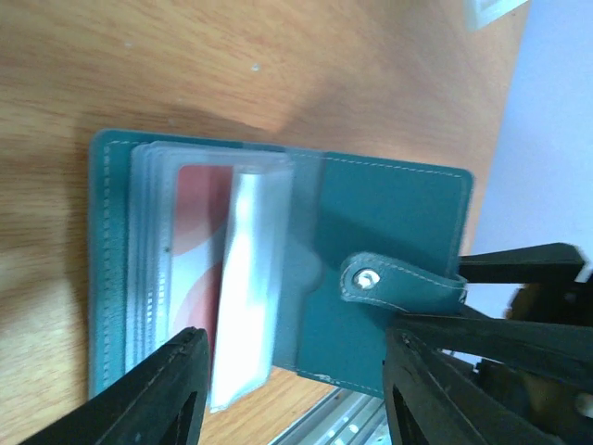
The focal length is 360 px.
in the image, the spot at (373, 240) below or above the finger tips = above
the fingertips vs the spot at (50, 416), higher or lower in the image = higher
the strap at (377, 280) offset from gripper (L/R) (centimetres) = 3 right
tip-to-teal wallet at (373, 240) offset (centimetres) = 3 right; 0 up; 5 forward
